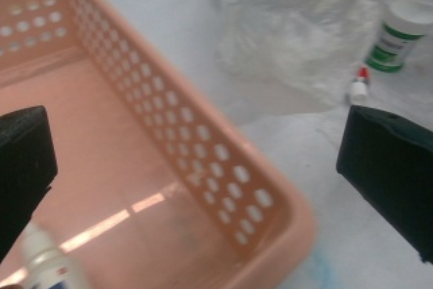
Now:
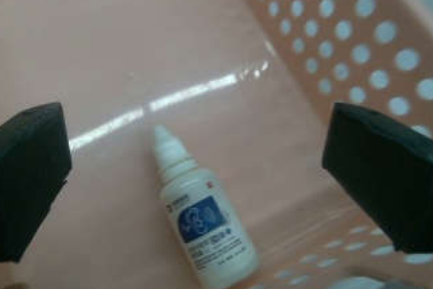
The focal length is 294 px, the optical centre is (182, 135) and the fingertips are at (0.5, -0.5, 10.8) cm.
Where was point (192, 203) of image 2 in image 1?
out of view
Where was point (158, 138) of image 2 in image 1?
[27, 232]
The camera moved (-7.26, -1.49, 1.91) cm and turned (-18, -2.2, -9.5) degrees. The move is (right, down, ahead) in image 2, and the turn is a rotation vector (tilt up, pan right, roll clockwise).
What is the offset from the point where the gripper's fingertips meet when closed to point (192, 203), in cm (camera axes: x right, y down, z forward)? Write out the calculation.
Match in image 1: out of view, so can't triangulate
Estimated depth ≈ 13.5 cm
Right of the camera = (x − centre x) × depth / focal length = (192 − 182) × 13.5 / 294 = 0.5 cm
Down from the camera = (y − centre y) × depth / focal length = (203 − 135) × 13.5 / 294 = 3.1 cm
From the fingertips = (right, down, depth) − fingertips = (0.5, 3.1, 13.5) − (0.5, -0.5, 10.8) = (0.0, 3.6, 2.7) cm
Between the fingers? no
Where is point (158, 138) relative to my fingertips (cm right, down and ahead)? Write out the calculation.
Match in image 1: (27, 232)
Lens distortion: small
With the camera's turn undone = (27, 232) rotated by (18, 2.2, 9.5) degrees = (41, 112)
Disparity in x = 41 − 158 = -117 px
Pixels from centre = 41 − 182 = -141 px
Depth = (focal length × move right − pixels from centre × move ahead) / disparity = (294 × (-7.26) − (-141) × 1.91) / (-117) = (-2134.44 − (-269.31)) / (-117) = -1865.13 / (-117) = 15.9 cm
Right of the camera = (x − centre x) × depth / focal length = (158 − 182) × 15.9 / 294 = -1.3 cm
Down from the camera = (y − centre y) × depth / focal length = (138 − 135) × 15.9 / 294 = 0.2 cm
From the fingertips = (right, down, depth) − fingertips = (-1.3, 0.2, 15.9) − (0.5, -0.5, 10.8) = (-1.8, 0.7, 5.1) cm
Between the fingers? no
